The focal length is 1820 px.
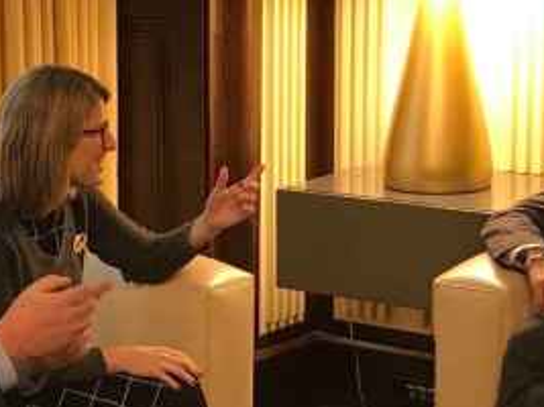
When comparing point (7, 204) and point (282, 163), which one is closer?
point (7, 204)

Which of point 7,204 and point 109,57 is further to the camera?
point 109,57

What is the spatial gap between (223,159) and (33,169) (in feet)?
4.24

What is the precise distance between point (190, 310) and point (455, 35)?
121 centimetres

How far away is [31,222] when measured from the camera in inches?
136

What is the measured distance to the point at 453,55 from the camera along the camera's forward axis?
442 centimetres

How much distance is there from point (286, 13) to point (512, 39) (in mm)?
598

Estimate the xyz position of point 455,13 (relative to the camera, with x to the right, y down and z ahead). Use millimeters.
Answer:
(444, -462, 4425)

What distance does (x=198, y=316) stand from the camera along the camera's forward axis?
3579 mm

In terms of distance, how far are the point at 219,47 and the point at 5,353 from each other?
6.69ft

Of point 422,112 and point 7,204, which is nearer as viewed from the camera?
point 7,204

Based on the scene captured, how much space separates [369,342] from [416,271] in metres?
0.71

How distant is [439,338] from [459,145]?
0.85 m

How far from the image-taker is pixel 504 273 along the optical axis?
3677 millimetres

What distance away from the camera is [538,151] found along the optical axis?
182 inches

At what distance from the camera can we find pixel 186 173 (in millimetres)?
4562

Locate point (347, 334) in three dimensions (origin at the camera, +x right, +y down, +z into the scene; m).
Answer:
(0.21, 0.36, 5.04)

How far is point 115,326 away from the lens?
3.68 m

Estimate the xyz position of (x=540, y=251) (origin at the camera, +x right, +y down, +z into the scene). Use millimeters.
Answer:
(543, 97, 3679)

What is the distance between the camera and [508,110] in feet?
15.3

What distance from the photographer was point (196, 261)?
3.74m
